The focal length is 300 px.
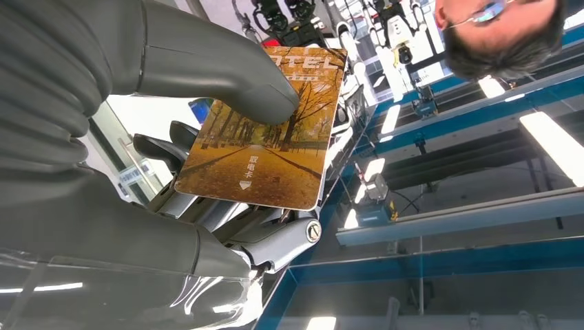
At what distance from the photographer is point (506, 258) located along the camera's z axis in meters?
1.958

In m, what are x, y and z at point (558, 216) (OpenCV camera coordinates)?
(1.776, 0.316, 1.949)

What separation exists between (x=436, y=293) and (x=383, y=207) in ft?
2.199

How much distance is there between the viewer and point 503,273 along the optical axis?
1926mm

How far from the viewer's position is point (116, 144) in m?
3.019

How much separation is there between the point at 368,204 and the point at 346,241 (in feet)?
1.695

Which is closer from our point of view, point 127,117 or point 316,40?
point 316,40

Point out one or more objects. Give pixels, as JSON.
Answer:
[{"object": "room key", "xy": [266, 130]}]

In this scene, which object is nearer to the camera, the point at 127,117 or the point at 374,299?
the point at 374,299

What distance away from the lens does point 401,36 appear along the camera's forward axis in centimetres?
372.7

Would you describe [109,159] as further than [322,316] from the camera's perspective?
Yes

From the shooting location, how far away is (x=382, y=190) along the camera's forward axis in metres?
2.226

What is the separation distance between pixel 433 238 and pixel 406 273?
343 mm

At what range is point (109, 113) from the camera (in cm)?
291.5

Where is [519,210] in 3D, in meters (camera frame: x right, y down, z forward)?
(1.578, 0.286, 2.029)

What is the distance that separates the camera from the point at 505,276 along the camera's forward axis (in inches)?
75.00

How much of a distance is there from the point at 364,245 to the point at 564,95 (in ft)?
9.785

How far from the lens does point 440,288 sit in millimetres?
2029
